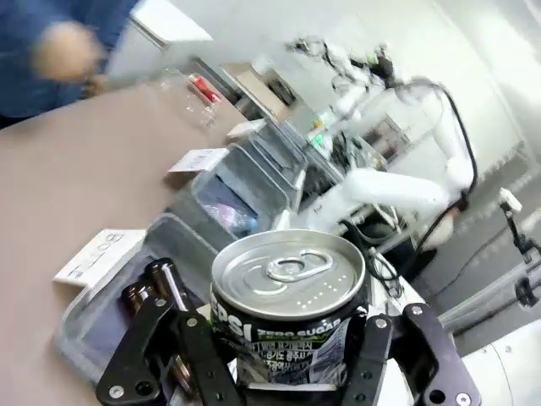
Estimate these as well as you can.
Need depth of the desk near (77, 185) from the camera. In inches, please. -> about 19.1 in
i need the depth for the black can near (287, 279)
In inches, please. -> about 4.2 in
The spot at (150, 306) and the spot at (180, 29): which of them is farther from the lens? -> the spot at (180, 29)
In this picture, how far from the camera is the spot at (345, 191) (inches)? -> about 40.2 in
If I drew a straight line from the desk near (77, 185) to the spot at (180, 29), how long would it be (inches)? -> about 48.8 in
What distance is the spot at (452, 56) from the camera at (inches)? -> about 102.8 in
